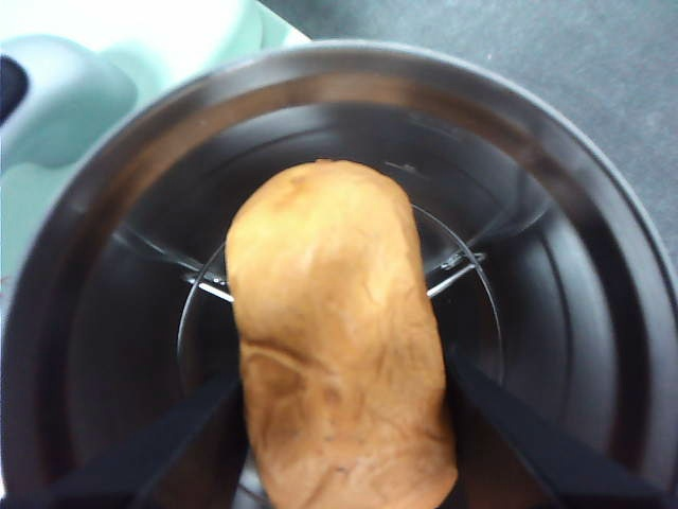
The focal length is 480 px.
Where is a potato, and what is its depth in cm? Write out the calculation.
Location: (334, 339)
Edge pixels: (240, 352), (436, 326)
Apparent span = √((436 − 240)² + (352 − 326)²) = 198 px
Physical span ≈ 4.4 cm
Distance = focal length × physical span / apparent span = 480 × 4.4 / 198 = 10.7 cm
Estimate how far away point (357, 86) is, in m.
0.109
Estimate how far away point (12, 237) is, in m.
0.147
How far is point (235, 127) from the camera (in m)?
0.112
